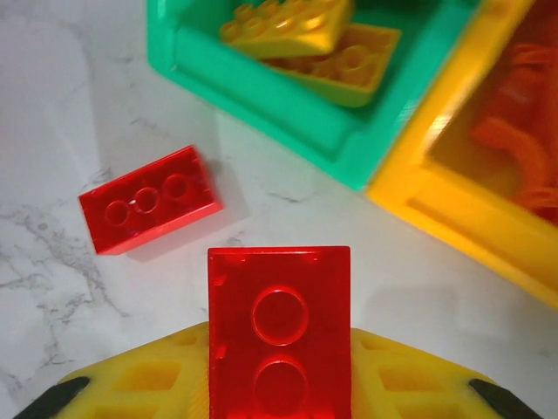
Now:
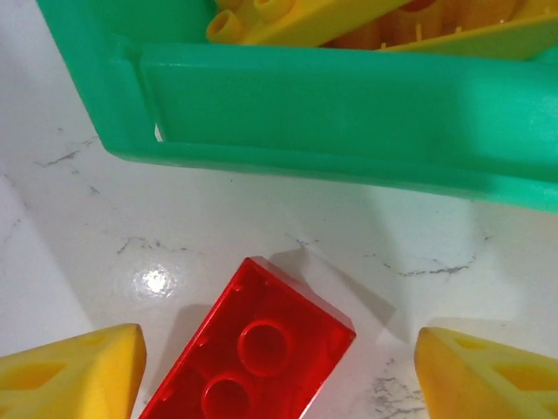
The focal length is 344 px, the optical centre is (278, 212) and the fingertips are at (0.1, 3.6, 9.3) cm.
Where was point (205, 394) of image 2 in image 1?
[138, 192]
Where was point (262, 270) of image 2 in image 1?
[195, 152]
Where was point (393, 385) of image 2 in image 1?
[237, 243]
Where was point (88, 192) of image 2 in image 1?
[129, 85]
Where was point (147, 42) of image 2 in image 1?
[185, 23]
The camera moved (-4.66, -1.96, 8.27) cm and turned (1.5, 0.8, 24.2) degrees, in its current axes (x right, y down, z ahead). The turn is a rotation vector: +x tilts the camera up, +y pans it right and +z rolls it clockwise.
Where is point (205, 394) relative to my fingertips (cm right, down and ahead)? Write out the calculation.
Match in image 1: (138, 192)
Lens distortion: small
Without the rotation = (138, 192) rotated by (-1.5, -0.8, -24.2) degrees = (138, 261)
Disparity in y = 261 - 394 = -133 px
Pixels from centre = 261 - 212 = 49 px
Depth = (focal length * move down - pixels from centre * move ahead) / disparity = (344 * (-1.96) - 49 * 8.27) / (-133) = (-674.24 - 405.23) / (-133) = -1079.47 / (-133) = 8.1 cm
Right of the camera = (x - centre x) * depth / focal length = (205 - 278) * 8.1 / 344 = -1.7 cm
Down from the camera = (y - centre y) * depth / focal length = (394 - 212) * 8.1 / 344 = 4.3 cm
Offset = (right, down, depth) - fingertips = (-1.7, 4.3, 8.1) - (0.1, 3.6, 9.3) = (-1.8, 0.7, -1.2) cm
Is that point where the fingertips would close? yes
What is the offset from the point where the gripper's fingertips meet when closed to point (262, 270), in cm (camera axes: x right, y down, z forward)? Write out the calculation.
Match in image 1: (195, 152)
Lens distortion: small
Without the rotation = (195, 152) rotated by (-1.5, -0.8, -24.2) degrees = (175, 201)
Disparity in x = 175 - 262 = -87 px
Pixels from centre = 175 - 278 = -103 px
Depth = (focal length * move right - pixels from centre * move ahead) / disparity = (344 * (-4.66) - (-103) * 8.27) / (-87) = (-1603.04 - (-851.81)) / (-87) = -751.23 / (-87) = 8.6 cm
Right of the camera = (x - centre x) * depth / focal length = (262 - 278) * 8.6 / 344 = -0.4 cm
Down from the camera = (y - centre y) * depth / focal length = (270 - 212) * 8.6 / 344 = 1.4 cm
Offset = (right, down, depth) - fingertips = (-0.4, 1.4, 8.6) - (0.1, 3.6, 9.3) = (-0.5, -2.2, -0.7) cm
Is that point where the fingertips would close? no
